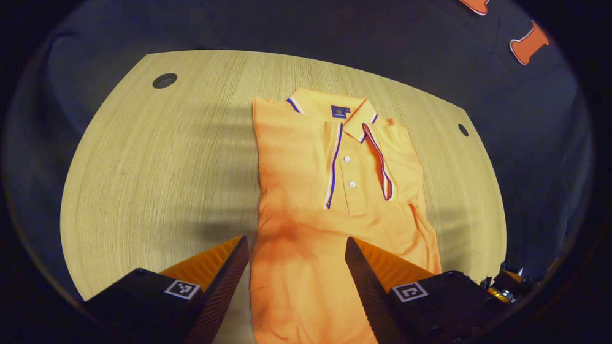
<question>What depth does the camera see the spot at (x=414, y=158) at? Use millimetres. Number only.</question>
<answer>341</answer>
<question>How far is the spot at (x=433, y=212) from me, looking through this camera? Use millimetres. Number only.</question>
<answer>300</answer>
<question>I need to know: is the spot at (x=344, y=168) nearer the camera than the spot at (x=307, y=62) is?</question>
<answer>yes</answer>
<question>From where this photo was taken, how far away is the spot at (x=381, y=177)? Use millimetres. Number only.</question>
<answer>304</answer>
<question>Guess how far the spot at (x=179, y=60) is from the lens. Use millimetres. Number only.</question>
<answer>325</answer>
